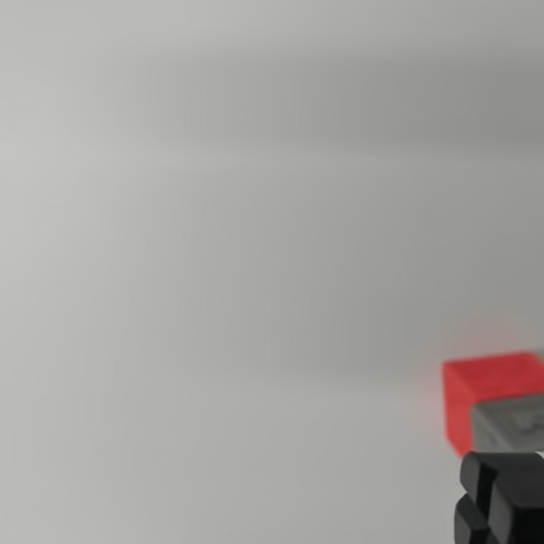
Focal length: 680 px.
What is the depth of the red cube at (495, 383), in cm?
39.9
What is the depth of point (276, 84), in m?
0.387
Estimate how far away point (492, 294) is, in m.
0.419
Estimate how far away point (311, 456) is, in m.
0.449
